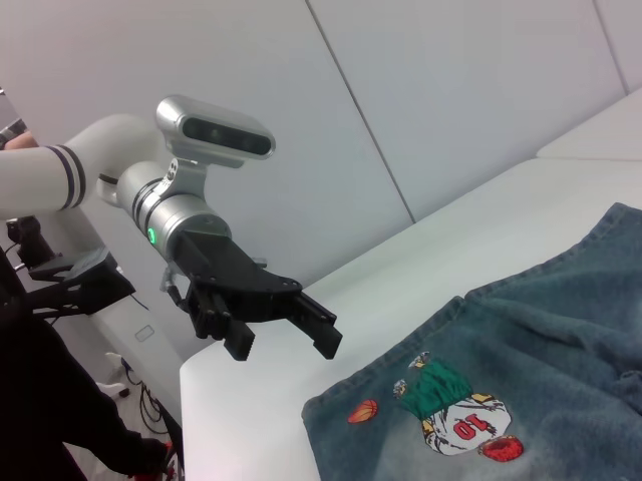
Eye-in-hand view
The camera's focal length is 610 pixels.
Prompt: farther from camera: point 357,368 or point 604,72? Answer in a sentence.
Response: Of point 357,368 and point 604,72, the one with the larger depth is point 604,72.

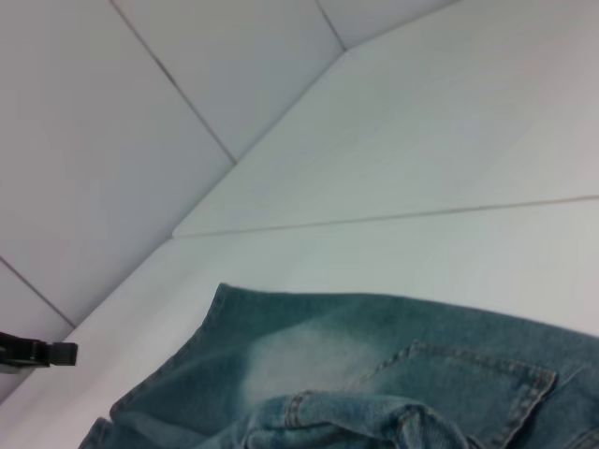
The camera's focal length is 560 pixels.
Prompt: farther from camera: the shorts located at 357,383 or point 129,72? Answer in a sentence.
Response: Of the shorts located at 357,383 and point 129,72, the one with the larger depth is point 129,72.

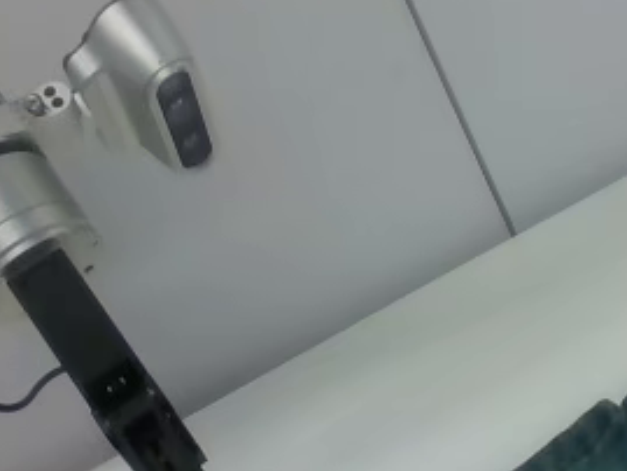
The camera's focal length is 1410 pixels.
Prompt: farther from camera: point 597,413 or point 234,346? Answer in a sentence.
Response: Of point 597,413 and point 234,346, the one with the larger depth is point 234,346.

